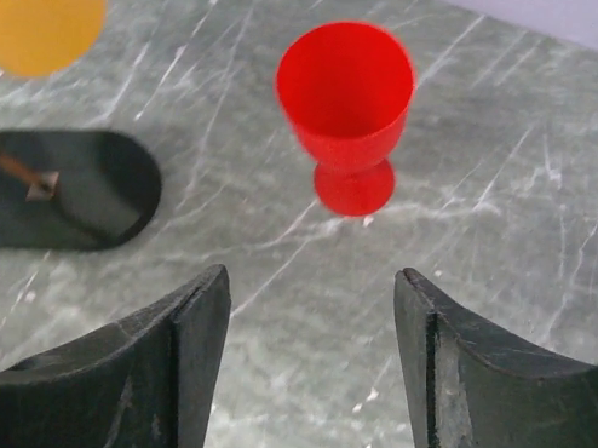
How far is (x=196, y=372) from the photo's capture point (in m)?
0.11

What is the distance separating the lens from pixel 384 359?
388 mm

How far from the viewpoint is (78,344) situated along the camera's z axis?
88 millimetres

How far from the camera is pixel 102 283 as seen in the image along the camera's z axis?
444 millimetres

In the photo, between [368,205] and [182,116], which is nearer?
[368,205]

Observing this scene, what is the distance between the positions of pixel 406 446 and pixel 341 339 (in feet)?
0.31

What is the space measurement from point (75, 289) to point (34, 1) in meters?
0.26

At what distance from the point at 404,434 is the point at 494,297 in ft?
0.44

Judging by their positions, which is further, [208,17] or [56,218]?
[208,17]

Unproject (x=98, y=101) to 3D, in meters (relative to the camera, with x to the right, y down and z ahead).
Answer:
(-0.209, -0.129, 0.507)

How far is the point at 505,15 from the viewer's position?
464 millimetres

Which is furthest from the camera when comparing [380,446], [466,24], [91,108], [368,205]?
[91,108]

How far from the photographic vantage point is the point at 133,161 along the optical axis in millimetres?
457

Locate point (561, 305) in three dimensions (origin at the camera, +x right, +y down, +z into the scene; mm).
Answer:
(217, 68, 380)

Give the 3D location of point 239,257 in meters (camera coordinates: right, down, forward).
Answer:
(-0.053, 0.030, 0.433)

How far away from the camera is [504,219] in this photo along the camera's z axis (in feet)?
1.34

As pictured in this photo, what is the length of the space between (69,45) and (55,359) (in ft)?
0.89

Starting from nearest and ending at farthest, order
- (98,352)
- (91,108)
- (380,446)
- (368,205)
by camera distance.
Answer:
1. (98,352)
2. (380,446)
3. (368,205)
4. (91,108)

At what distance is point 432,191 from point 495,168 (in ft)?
0.20

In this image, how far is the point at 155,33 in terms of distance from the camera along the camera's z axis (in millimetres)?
524

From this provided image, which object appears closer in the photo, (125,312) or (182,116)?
(125,312)

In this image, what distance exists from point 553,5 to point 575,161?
150mm

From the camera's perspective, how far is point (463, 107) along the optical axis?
1.463ft
